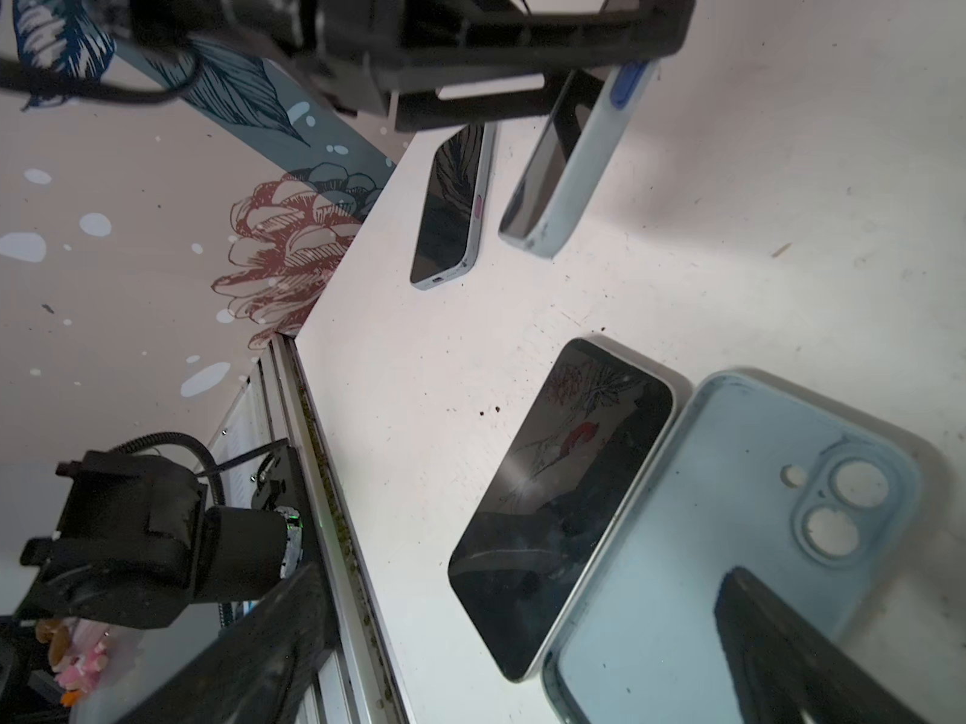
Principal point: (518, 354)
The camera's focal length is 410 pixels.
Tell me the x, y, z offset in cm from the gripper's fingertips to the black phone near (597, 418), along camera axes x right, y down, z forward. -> 3.8, -2.2, 10.5
